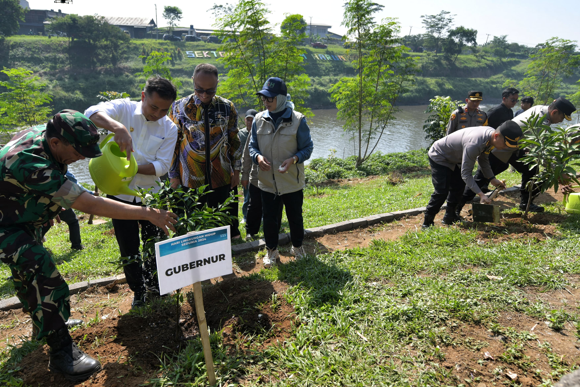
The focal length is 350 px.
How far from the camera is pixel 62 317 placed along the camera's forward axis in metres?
2.25

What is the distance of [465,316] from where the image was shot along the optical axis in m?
2.74

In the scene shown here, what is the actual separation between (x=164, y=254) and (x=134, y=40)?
55.5 metres

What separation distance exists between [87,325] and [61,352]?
58 centimetres

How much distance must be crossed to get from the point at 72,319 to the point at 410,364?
2859 millimetres

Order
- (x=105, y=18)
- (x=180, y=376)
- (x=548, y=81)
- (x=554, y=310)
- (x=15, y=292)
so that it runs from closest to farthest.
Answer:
1. (x=180, y=376)
2. (x=554, y=310)
3. (x=15, y=292)
4. (x=548, y=81)
5. (x=105, y=18)

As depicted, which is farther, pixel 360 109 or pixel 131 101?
pixel 360 109

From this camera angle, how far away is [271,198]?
12.7ft

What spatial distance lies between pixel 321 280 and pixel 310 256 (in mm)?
606

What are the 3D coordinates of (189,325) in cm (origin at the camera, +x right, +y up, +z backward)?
(-83, -109, -279)

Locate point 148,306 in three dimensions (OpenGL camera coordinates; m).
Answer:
(-1.22, -0.97, -2.90)

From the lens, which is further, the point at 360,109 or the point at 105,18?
the point at 105,18

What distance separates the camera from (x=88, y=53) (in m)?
38.1

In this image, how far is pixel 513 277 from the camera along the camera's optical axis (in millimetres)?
3282

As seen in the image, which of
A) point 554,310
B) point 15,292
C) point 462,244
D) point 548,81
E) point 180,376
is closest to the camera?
point 180,376

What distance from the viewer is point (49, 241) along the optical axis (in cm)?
577

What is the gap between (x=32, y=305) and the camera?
7.13ft

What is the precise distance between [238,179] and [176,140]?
1.03 metres

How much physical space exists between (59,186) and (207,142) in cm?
172

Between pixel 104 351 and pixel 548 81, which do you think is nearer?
pixel 104 351

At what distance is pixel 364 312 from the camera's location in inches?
112

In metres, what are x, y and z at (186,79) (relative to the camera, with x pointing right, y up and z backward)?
(-11.68, 12.79, -38.54)

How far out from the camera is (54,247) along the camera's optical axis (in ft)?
17.4
